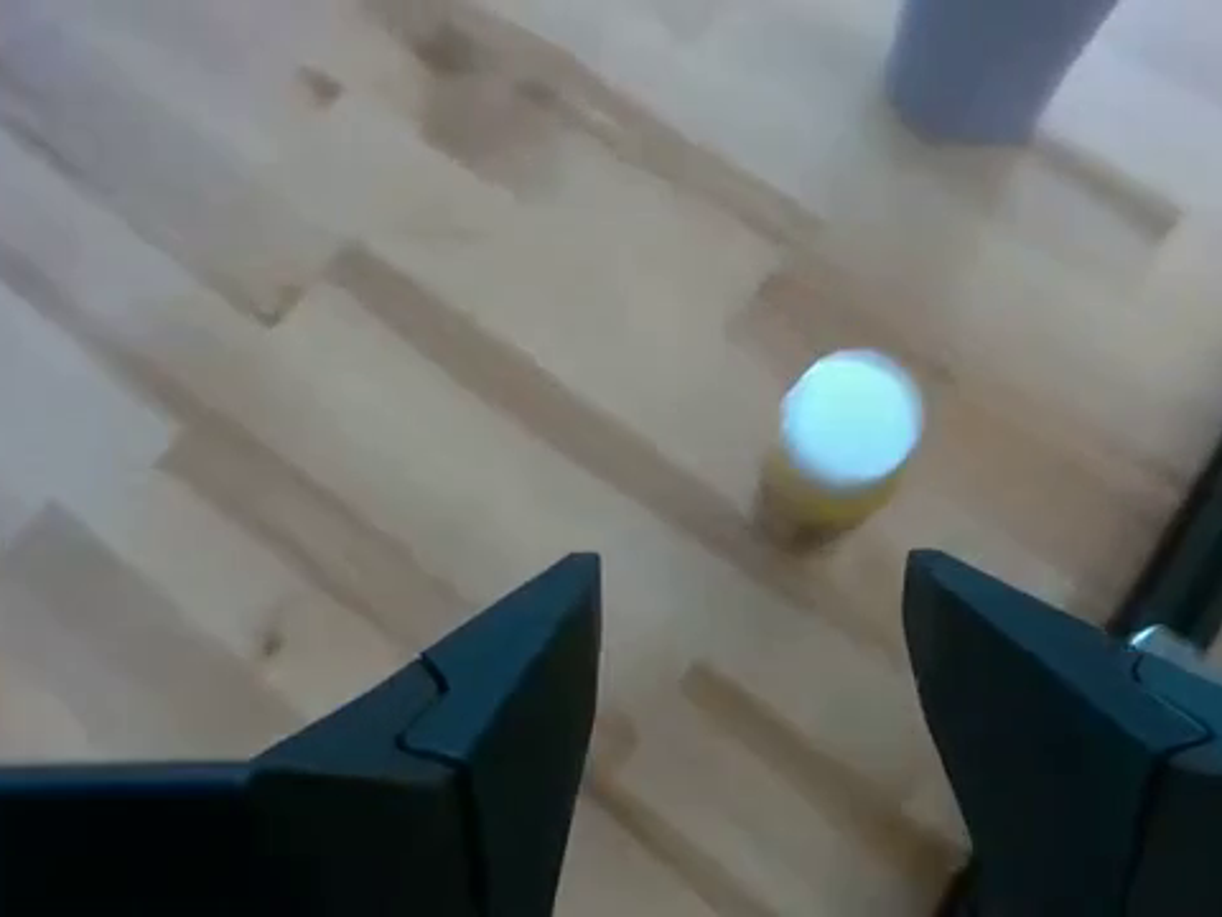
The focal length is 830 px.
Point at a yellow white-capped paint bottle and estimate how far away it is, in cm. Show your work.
Position in the image: (854, 406)
Endpoints: (780, 422), (896, 480)
Span in the image = sqrt((896 - 780)^2 + (480 - 422)^2) = 130 px
Actual span: about 2.6 cm
Depth = focal length * actual span / span in the image = 830 * 2.6 / 130 = 16.6 cm
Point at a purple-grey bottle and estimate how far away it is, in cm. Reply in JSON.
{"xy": [983, 52], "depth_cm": 24.6}
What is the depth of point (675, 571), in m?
0.260
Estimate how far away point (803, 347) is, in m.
0.276
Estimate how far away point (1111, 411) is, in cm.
26.6
